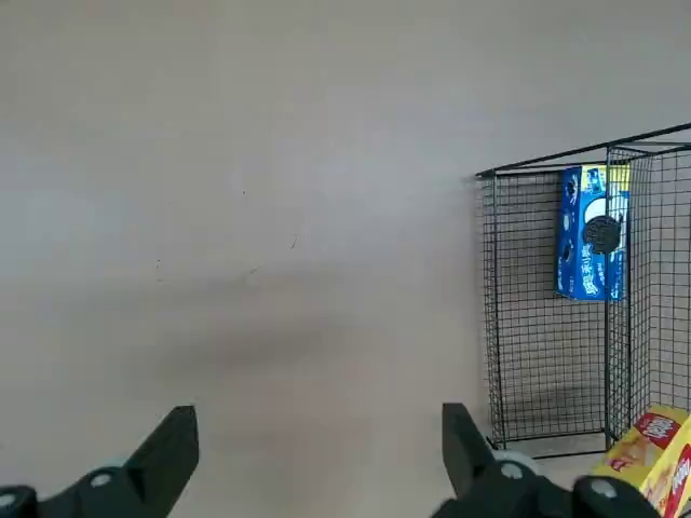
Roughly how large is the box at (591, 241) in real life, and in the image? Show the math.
True span ≈ 17.0 cm
Edges: (588, 298), (596, 165)
Span in pixels = sqrt((596 - 588)^2 + (298 - 165)^2) = 133 px
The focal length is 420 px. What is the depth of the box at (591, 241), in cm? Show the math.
Distance = focal length * true span / span in pixels = 420 * 17.0 / 133 = 53.7 cm
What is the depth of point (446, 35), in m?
0.562
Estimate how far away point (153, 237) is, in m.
0.583
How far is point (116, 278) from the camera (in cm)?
58.8
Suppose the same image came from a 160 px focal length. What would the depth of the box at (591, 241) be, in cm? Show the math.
Distance = focal length * true span / span in pixels = 160 * 17.0 / 133 = 20.5 cm
